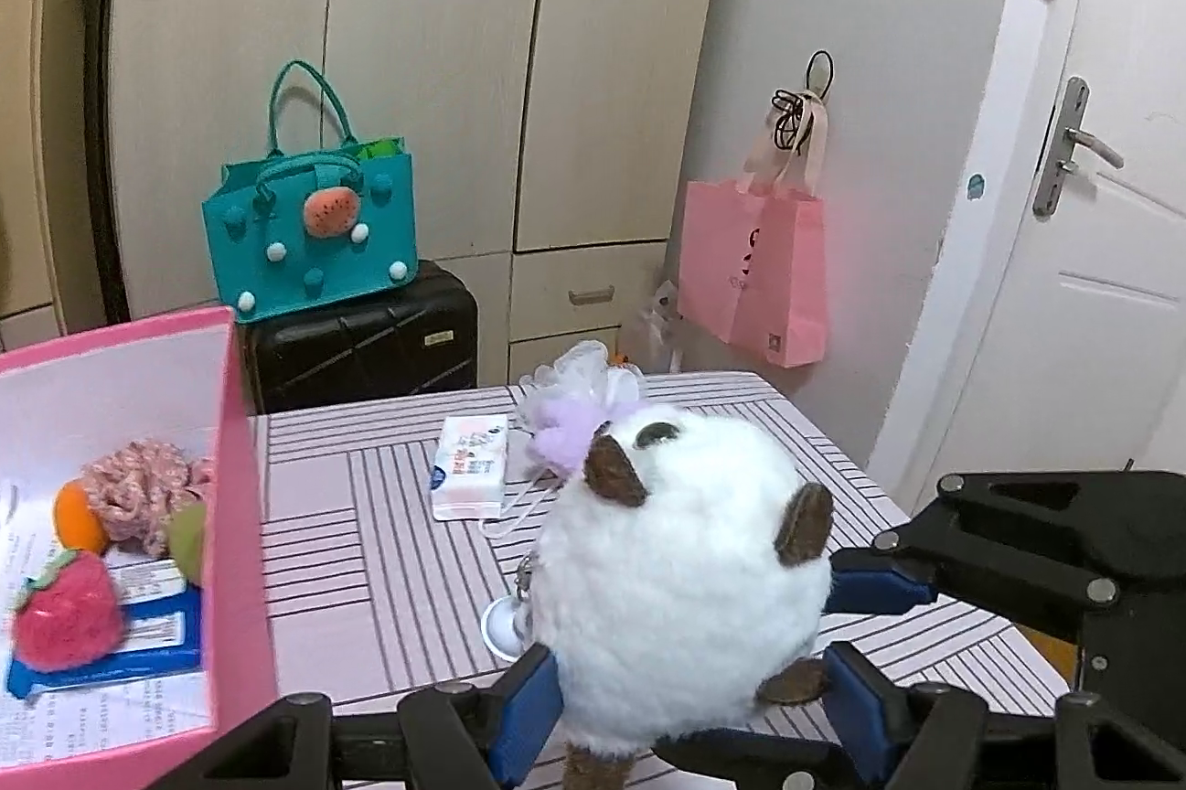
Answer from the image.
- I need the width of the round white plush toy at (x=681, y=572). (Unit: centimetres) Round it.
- 7 centimetres
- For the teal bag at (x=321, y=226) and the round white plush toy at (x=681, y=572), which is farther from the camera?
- The teal bag, it's more distant.
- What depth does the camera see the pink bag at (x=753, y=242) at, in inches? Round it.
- About 41 inches from the camera.
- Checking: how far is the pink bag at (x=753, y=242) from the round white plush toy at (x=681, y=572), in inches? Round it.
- ~39 inches
